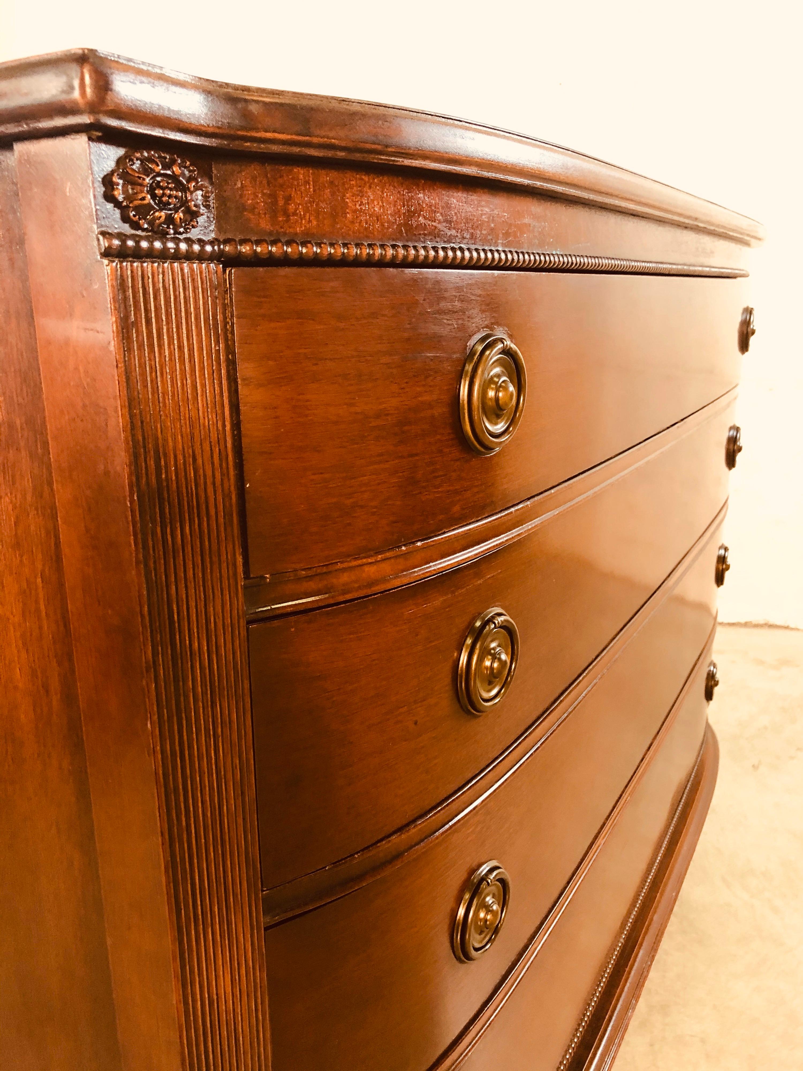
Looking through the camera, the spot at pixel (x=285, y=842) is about 792 mm away.
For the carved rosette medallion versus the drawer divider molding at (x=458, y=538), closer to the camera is the carved rosette medallion.
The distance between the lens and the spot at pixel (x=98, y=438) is 677 mm.
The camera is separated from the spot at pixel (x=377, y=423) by 779 mm.
